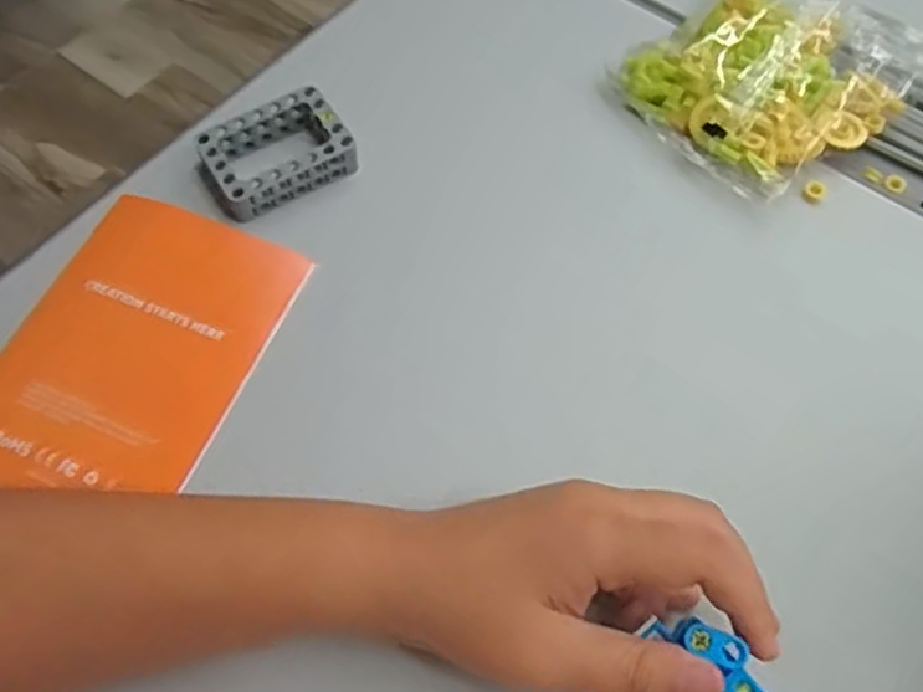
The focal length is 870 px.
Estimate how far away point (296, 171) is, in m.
0.44
